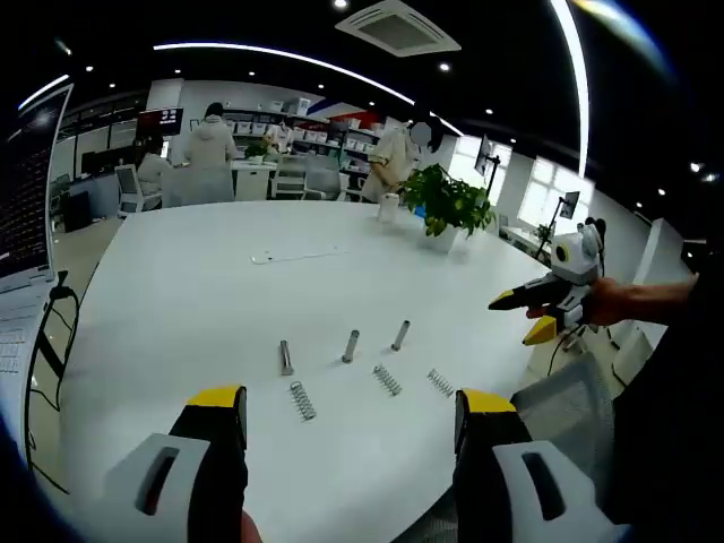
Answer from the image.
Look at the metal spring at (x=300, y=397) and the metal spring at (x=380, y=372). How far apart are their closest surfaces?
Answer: 11 centimetres.
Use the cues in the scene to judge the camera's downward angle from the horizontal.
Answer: 26°.
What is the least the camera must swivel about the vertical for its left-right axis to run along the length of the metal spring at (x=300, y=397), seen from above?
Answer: 58°.
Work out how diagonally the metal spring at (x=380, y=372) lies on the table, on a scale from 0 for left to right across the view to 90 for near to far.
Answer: 53°.
